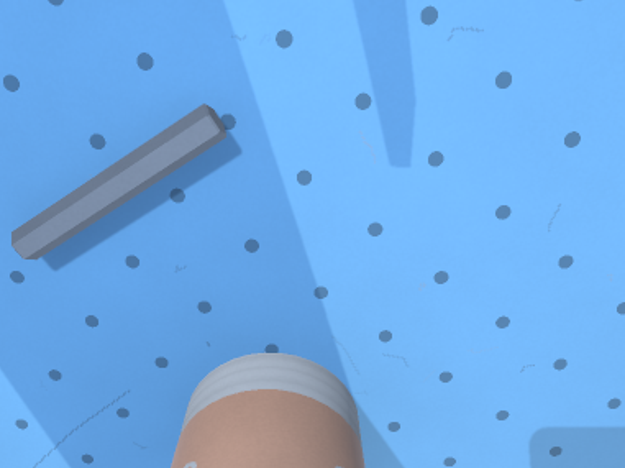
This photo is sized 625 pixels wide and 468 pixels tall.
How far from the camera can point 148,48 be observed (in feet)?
0.399

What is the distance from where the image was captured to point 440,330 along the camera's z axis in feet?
0.478

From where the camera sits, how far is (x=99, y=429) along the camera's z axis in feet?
0.510

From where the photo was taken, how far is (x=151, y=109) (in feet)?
0.412

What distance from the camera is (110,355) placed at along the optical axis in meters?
0.147

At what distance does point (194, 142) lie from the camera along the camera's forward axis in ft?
0.398

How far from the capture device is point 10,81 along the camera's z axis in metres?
0.123

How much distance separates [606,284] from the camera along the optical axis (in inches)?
5.58

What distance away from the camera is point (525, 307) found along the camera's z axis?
5.66 inches

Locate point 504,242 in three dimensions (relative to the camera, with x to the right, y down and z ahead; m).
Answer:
(0.042, 0.002, 0.138)
